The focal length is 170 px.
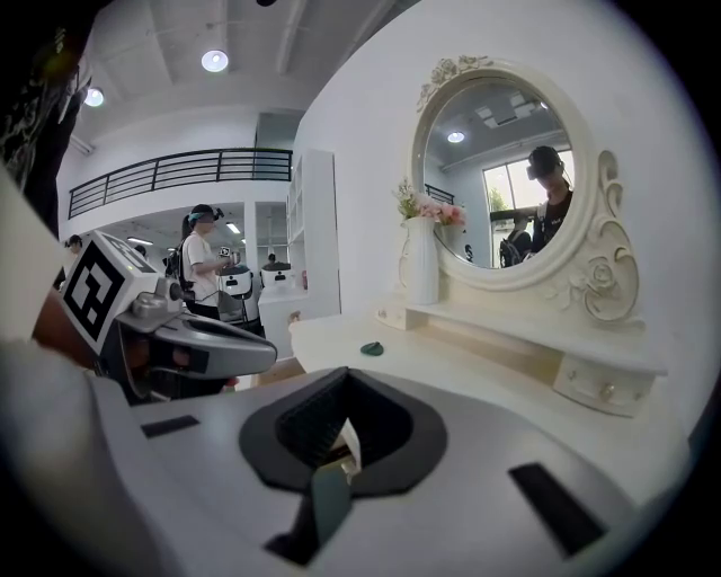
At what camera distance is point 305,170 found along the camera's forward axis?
1085 millimetres

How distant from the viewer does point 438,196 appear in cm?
47.1

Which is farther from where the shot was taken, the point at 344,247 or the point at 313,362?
the point at 344,247

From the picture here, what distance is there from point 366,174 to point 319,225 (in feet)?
1.716

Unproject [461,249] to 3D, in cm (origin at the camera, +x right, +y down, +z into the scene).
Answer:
(31.9, -11.5, 43.5)

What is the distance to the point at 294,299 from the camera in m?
1.168

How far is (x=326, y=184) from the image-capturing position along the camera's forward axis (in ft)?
3.818

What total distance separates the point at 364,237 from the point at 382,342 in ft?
2.057

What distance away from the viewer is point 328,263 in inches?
49.25

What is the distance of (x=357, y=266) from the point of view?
1.015 meters

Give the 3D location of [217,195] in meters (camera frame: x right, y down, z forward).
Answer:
(-2.469, -1.740, 2.434)

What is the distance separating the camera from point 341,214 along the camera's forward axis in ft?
3.733

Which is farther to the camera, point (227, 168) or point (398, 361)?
point (227, 168)

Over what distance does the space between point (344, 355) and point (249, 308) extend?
8.412ft

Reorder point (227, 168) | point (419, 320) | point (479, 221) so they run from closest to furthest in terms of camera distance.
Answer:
1. point (479, 221)
2. point (419, 320)
3. point (227, 168)

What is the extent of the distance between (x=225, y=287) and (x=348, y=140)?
2254mm

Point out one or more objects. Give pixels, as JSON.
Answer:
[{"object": "small closed drawer", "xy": [604, 388]}]

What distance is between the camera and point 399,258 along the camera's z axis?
2.145 feet
